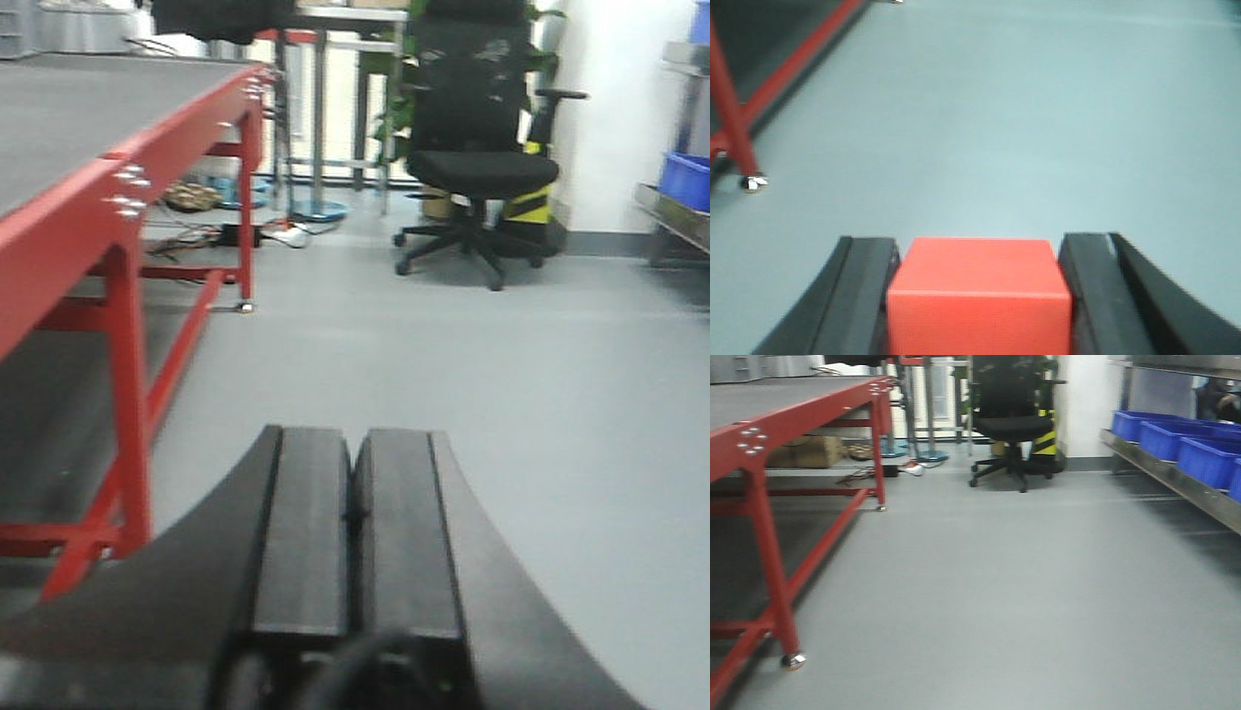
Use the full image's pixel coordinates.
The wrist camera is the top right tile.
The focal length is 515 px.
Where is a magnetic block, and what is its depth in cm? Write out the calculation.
Pixel: (980, 319)
Edge pixels: (887, 317), (1071, 317)
Size in pixels = 1071 − 887 = 184 px
Actual size ≈ 3.6 cm
Distance from the camera = focal length × actual size ÷ size in pixels = 515 × 3.6 ÷ 184 = 10.1 cm
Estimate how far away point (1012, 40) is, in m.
2.300
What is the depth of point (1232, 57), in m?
2.167
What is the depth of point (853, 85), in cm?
199.6
